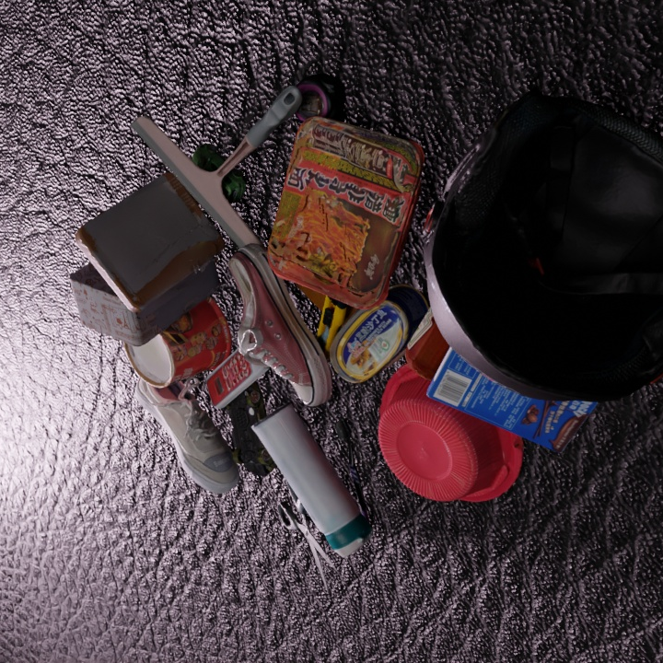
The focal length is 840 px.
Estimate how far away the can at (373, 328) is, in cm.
101.5
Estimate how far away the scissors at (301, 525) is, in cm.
123.9
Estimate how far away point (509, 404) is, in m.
0.888
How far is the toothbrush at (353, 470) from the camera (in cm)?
116.8
